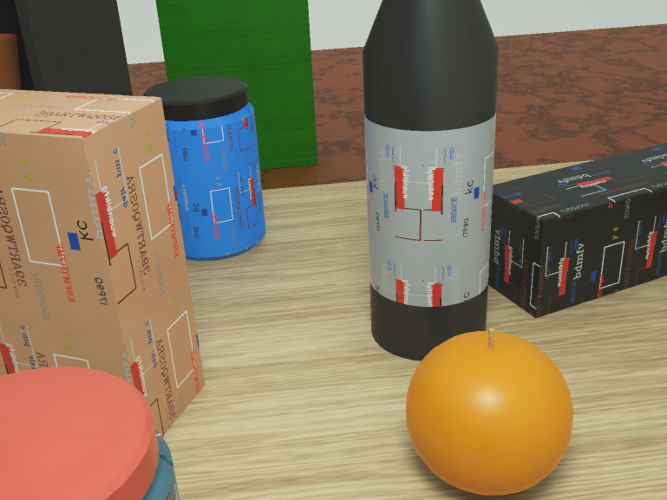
Q1. distance from camera to the jar at <213, 165>? Report lengths in mm. Leave out the unit.
A1. 579

Q2. Judging from the image, how far is pixel <26, 444> from the jar at <213, 165>? Report lengths in mm. Leave out the unit.
A2. 379

Q3. From the camera, how far is pixel <650, 256>? Report lengths in mm. Leave out the unit.
A3. 544

Q4. the depth at pixel <576, 446>? Report lengths in mm. Leave out the unit.
A4. 403

Q5. How far off is the box at <87, 244> from whoever took this picture? Report lengths in mm. Leave out the unit.
A5. 359

Q6. Find out if pixel <26, 444> is farther than 500 mm from the camera
Return a boolean.
A6. False

